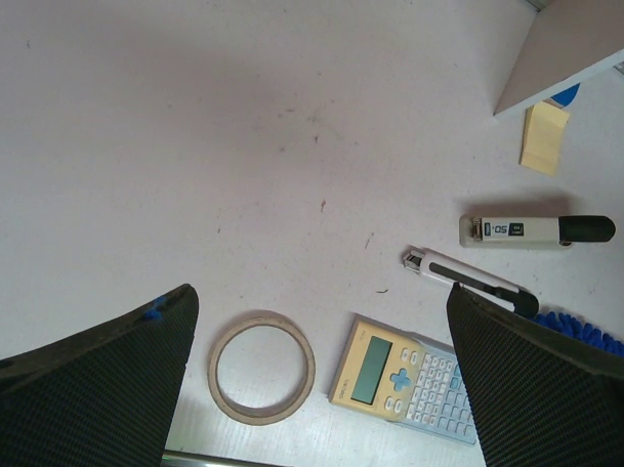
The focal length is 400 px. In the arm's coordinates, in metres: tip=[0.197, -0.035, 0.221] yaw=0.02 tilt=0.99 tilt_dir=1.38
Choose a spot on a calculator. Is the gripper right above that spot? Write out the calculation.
Calculator: pixel (394, 378)
Where the gripper would land: (247, 283)
Offset right in the image ≈ 0.134 m
Offset up in the image ≈ -0.088 m
Image right, in the arm's axes = (cos(yaw), sin(yaw)) = (cos(0.02), sin(0.02)) = (1.000, 0.020)
Image up, in the arm's axes = (-sin(yaw), cos(yaw)) = (-0.020, 1.000)
Move = offset right · image right + offset up · image up = 0.134 · (1.000, 0.020) + (-0.088) · (-0.020, 1.000) = (0.136, -0.085) m
New position = tip + move = (0.197, -0.035) + (0.136, -0.085) = (0.333, -0.120) m
Distance to move = √(0.136² + (-0.085)²) = 0.160 m
Lined up (within 0.02 m)? 0.160 ≥ 0.02, so no
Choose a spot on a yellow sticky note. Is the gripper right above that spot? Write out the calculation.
Yellow sticky note: pixel (545, 123)
Where the gripper would land: (247, 283)
Offset right in the image ≈ 0.327 m
Offset up in the image ≈ 0.180 m
Image right, in the arm's axes = (cos(yaw), sin(yaw)) = (cos(0.02), sin(0.02)) = (1.000, 0.020)
Image up, in the arm's axes = (-sin(yaw), cos(yaw)) = (-0.020, 1.000)
Move = offset right · image right + offset up · image up = 0.327 · (1.000, 0.020) + 0.180 · (-0.020, 1.000) = (0.323, 0.187) m
New position = tip + move = (0.197, -0.035) + (0.323, 0.187) = (0.520, 0.152) m
Distance to move = √(0.323² + 0.187²) = 0.373 m
Lined up (within 0.02 m)? 0.373 ≥ 0.02, so no
